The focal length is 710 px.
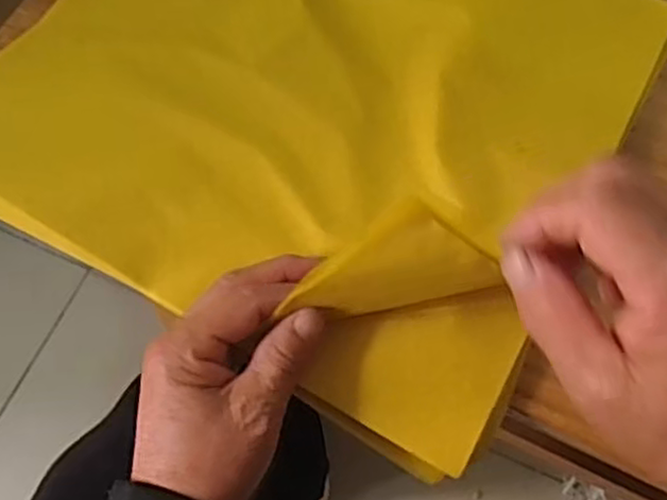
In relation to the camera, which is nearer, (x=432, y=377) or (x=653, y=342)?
(x=653, y=342)

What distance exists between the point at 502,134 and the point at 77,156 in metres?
0.22

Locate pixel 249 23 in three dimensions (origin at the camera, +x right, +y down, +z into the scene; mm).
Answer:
(-48, -128, 396)

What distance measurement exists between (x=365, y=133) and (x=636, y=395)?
195mm

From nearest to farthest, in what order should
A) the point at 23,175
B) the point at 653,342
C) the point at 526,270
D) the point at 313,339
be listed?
1. the point at 653,342
2. the point at 526,270
3. the point at 313,339
4. the point at 23,175

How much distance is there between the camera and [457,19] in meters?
0.39

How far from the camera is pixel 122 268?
1.129 feet

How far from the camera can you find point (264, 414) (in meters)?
0.30

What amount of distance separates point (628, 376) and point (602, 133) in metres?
0.19

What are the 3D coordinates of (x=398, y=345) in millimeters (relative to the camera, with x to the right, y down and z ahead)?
(30, 44, 336)

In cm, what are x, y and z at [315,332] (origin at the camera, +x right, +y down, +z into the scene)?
(-0.8, 3.6, 31.9)

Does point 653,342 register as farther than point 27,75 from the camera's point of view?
No

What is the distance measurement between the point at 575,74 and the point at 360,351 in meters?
0.19

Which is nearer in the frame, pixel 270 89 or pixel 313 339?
pixel 313 339

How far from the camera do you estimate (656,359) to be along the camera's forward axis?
220 millimetres

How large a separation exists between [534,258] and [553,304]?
0.053 ft

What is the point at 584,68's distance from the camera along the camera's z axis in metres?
0.39

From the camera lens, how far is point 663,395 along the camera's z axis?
0.22m

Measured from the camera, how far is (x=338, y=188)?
14.15 inches

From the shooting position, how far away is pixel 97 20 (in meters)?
0.40

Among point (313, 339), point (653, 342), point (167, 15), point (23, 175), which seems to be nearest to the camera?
point (653, 342)

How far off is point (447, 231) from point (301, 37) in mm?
167

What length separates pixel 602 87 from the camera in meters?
0.39
